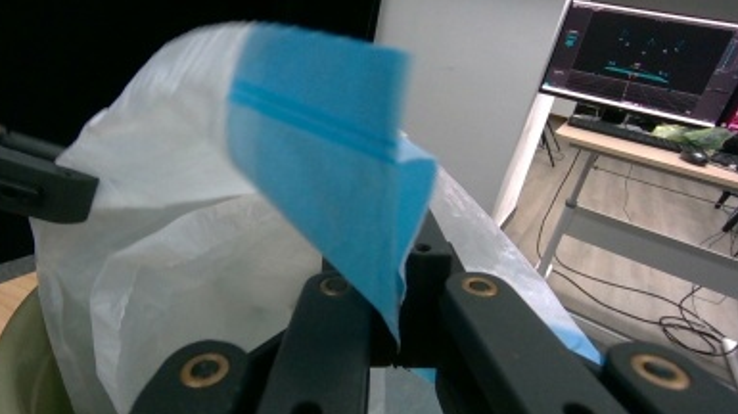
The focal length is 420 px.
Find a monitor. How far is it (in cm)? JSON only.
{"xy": [646, 64], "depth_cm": 149.4}
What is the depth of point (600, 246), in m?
1.737
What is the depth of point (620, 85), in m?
1.544
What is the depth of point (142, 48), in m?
1.191
